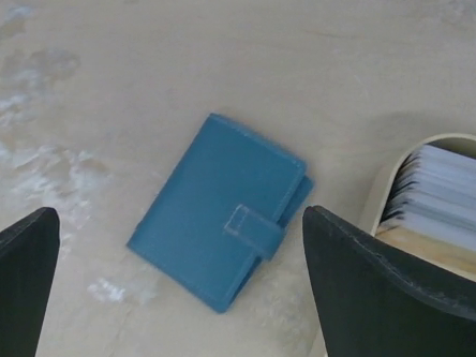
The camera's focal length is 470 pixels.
<question>What's the actual width across the small teal-blue bifold wallet? Answer in a sentence.</question>
<answer>The small teal-blue bifold wallet is roughly 7.9cm across.</answer>
<question>From where this photo was taken, how far away is the small teal-blue bifold wallet? Answer in a sentence.</question>
<answer>The estimated depth of the small teal-blue bifold wallet from the camera is 28.9cm.</answer>
